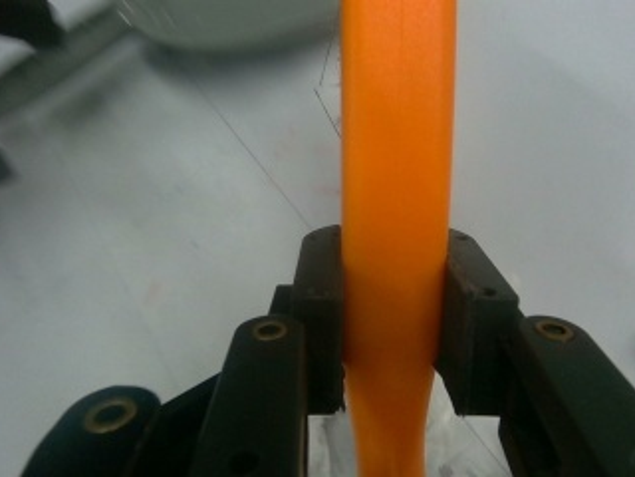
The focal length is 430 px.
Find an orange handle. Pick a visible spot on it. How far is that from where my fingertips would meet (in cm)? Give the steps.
Where the fingertips would meet: pixel (380, 263), depth ≈ 11.2 cm
Orange handle: pixel (397, 32), depth ≈ 7.8 cm
Forward = object depth - fingertip depth = 7.8 - 11.2 = -3.4 cm
Right of the fingertips ≈ 0.1 cm
Down from the fingertips ≈ -4.4 cm
Straight-line distance = √(forward² + right² + down²) = √((-3.4)² + 0.1² + (-4.4)²) = 5.6 cm
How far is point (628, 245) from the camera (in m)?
0.17
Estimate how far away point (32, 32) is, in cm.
19.3
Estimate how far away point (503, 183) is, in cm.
19.3
